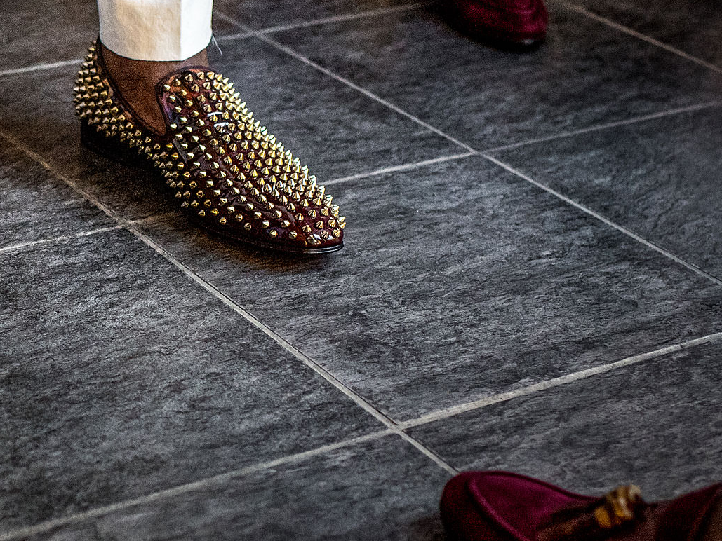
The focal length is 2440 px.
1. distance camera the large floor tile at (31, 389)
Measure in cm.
154cm
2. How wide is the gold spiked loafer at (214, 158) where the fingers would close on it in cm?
8cm
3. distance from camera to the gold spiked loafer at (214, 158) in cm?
173cm
